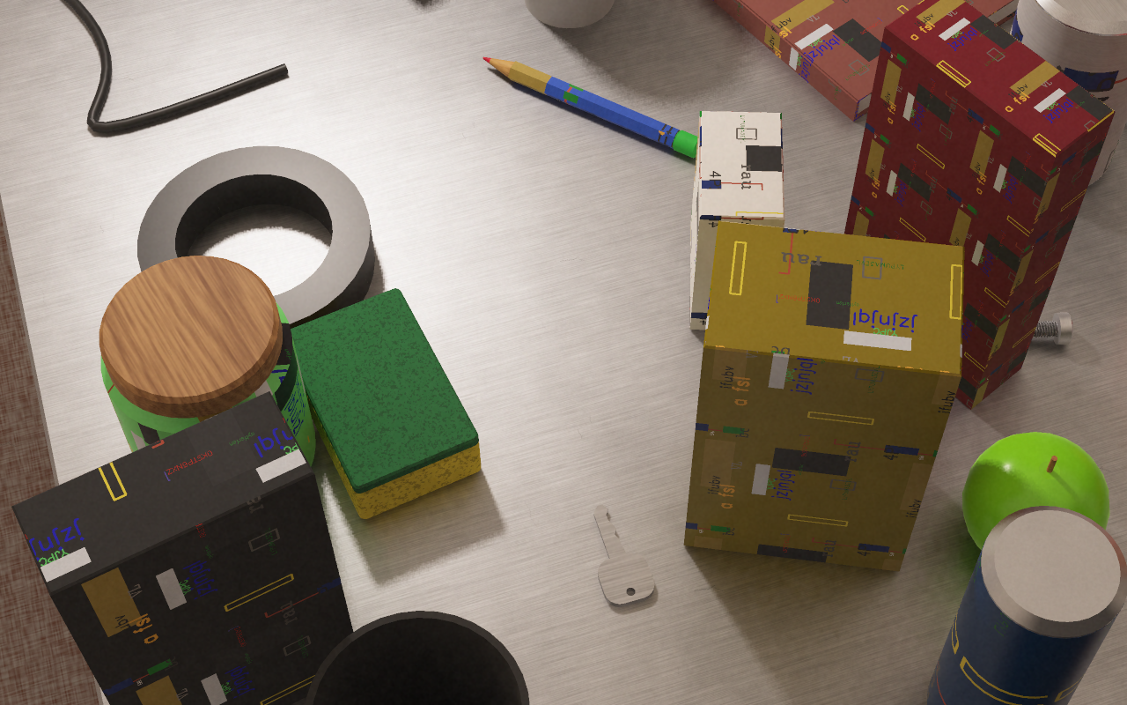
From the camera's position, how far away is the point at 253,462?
0.646m

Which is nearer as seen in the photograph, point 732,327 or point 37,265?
point 732,327

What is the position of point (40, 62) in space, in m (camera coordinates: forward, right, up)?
(0.980, -0.280, 0.155)

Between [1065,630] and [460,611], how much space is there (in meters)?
0.270

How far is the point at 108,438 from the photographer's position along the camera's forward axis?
849 millimetres

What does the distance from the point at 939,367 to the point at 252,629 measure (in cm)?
28.0

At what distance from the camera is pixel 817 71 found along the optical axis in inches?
37.54

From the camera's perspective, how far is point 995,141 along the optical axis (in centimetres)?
72.4

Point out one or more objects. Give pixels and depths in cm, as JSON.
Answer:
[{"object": "can", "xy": [1032, 612], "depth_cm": 65.0}, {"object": "box", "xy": [822, 392], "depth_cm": 69.7}]

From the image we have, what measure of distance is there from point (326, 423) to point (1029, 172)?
0.322 metres

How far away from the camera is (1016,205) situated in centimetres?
73.7

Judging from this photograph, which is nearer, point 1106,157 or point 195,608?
point 195,608

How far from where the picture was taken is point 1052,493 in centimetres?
76.5

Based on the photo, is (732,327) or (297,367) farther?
(297,367)

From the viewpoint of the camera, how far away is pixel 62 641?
5.502 ft

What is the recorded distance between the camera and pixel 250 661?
727 mm

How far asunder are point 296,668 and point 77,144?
1.111ft

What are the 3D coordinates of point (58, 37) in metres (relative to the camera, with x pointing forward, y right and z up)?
(0.989, -0.273, 0.170)
